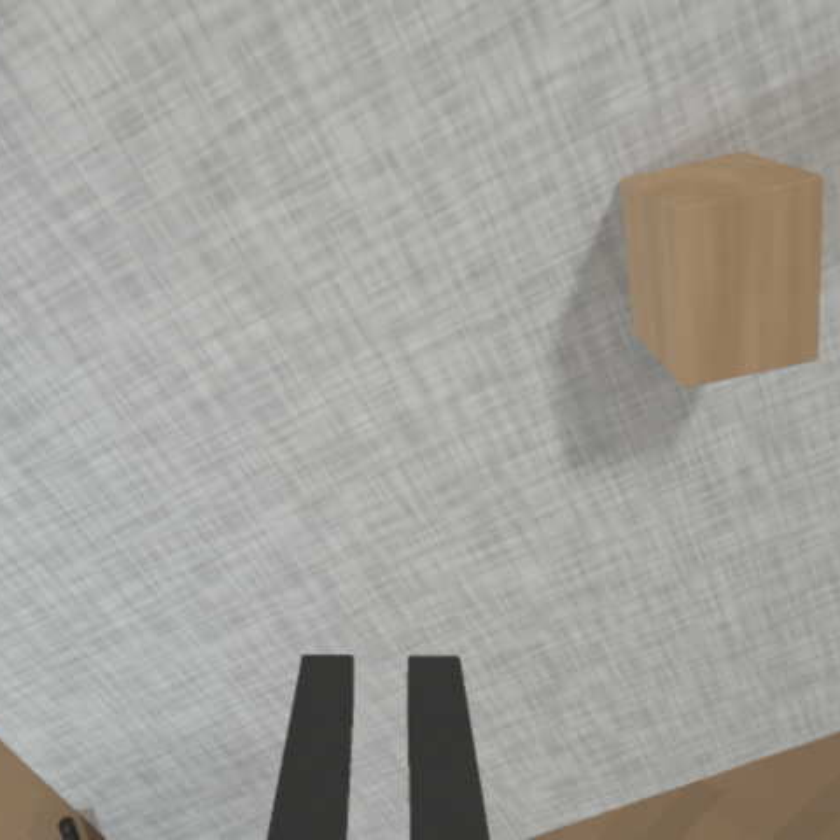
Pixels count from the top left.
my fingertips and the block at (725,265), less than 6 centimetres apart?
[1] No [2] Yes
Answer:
[1]
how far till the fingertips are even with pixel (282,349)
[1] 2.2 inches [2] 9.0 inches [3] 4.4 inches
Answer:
[3]
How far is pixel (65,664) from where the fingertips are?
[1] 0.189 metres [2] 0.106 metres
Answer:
[1]
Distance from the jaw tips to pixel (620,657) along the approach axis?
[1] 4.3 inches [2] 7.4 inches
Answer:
[1]
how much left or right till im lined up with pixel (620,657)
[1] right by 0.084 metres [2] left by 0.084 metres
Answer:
[1]
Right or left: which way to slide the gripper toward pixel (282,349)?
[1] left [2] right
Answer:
[1]
